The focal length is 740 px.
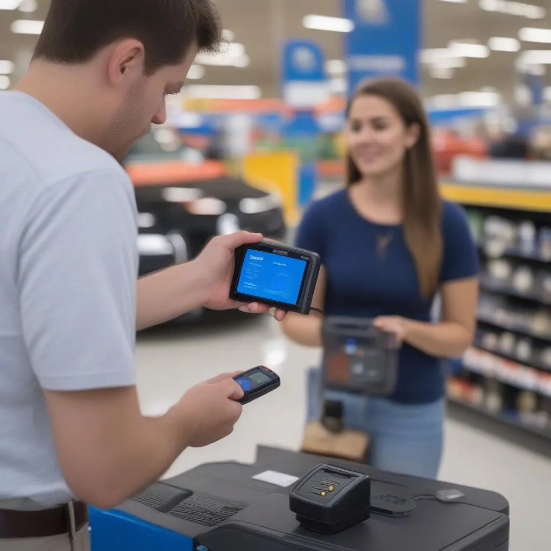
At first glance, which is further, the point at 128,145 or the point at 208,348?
the point at 208,348

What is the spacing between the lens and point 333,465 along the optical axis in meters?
1.31

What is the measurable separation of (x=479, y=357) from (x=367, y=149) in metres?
2.41

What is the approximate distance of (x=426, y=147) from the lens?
2.31 m

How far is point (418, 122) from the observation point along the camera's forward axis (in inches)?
90.9

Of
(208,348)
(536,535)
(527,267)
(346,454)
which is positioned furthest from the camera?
(208,348)

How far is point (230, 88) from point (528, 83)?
21.8 m

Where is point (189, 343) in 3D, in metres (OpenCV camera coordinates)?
(-0.68, 0.54, 5.88)

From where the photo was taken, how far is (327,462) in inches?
56.3

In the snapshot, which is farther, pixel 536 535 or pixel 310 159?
pixel 310 159

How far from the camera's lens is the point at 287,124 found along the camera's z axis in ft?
50.3

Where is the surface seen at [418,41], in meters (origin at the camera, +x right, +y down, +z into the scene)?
(1.01, -1.65, 5.24)

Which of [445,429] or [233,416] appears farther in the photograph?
[445,429]

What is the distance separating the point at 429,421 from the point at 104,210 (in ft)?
5.12

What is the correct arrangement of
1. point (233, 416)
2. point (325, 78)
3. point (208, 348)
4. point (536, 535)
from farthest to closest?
1. point (325, 78)
2. point (208, 348)
3. point (536, 535)
4. point (233, 416)

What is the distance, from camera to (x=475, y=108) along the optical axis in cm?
1534

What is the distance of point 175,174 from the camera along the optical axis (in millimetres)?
7738

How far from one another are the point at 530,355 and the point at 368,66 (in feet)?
7.50

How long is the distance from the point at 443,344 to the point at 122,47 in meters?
1.52

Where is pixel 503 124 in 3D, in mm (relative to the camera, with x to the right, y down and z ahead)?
(2256, -1496, 7320)

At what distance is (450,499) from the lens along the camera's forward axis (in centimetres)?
128

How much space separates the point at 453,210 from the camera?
2.27m

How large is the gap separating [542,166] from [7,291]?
3651 millimetres
